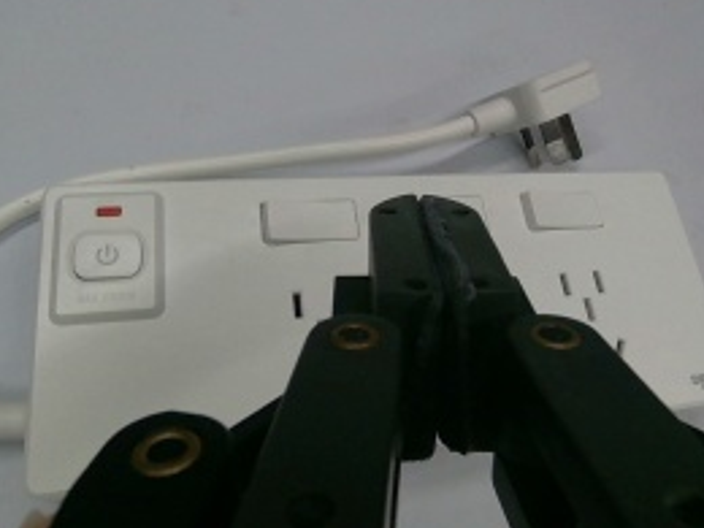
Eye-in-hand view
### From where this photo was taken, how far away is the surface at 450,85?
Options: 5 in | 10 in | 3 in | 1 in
10 in

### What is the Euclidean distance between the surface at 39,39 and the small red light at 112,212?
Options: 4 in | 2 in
4 in

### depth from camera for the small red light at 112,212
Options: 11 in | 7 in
7 in

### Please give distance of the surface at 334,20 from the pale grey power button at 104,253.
6 in

